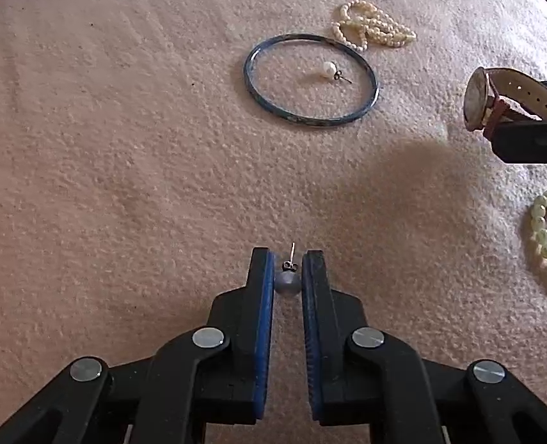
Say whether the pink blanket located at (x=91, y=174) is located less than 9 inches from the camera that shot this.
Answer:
Yes.
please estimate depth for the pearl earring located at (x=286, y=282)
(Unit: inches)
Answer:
5.1
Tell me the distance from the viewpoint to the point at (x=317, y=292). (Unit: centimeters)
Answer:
10.3
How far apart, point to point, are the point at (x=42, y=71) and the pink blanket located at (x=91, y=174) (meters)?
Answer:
0.085
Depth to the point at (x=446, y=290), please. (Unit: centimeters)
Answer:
14.5
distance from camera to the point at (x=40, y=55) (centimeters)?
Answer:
18.6
